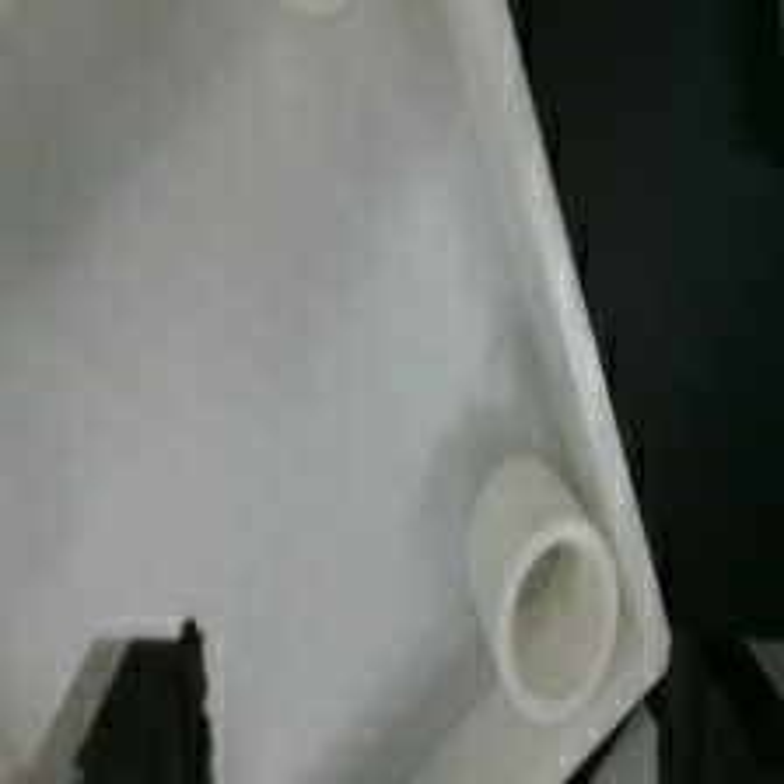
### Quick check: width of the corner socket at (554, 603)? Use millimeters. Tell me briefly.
The corner socket at (554, 603) is roughly 38 millimeters across.

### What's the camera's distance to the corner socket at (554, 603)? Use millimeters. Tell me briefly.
The estimated depth of the corner socket at (554, 603) from the camera is 167 millimeters.

